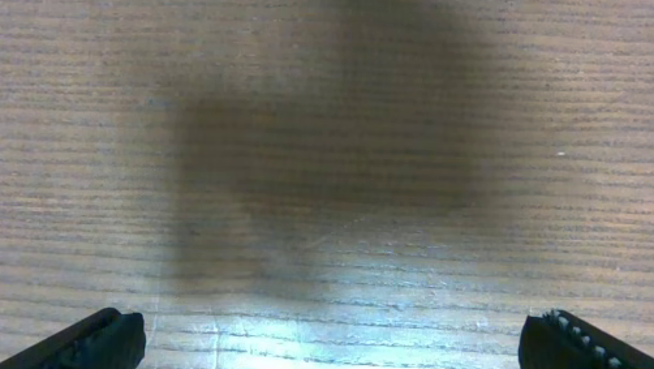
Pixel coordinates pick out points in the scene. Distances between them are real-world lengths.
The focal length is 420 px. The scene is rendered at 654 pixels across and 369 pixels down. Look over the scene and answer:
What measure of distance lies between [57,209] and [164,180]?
40mm

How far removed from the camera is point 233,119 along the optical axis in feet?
0.502

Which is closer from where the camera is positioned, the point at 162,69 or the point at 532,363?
the point at 532,363

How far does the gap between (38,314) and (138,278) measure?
0.039 metres

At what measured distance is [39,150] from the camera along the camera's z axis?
0.154m

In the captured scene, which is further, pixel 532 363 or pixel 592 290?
pixel 592 290

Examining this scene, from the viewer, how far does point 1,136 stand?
0.154 meters

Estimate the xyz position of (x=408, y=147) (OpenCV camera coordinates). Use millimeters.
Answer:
(29, -13, 152)

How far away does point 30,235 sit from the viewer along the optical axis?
15.4cm

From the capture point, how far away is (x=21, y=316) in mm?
154

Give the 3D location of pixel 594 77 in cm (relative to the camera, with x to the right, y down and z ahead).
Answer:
(9.7, -3.9, 15.1)

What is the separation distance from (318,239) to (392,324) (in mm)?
41

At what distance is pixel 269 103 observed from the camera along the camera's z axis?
153 mm

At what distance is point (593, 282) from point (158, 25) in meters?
0.183

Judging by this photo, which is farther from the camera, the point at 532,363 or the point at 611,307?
the point at 611,307

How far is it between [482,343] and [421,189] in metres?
0.060

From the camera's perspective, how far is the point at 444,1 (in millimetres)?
152

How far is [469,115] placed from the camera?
15.2 cm

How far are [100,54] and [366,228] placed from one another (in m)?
0.115

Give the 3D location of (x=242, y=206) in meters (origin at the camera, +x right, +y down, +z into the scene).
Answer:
(-0.030, 0.008, 0.153)

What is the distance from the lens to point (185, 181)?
153 mm
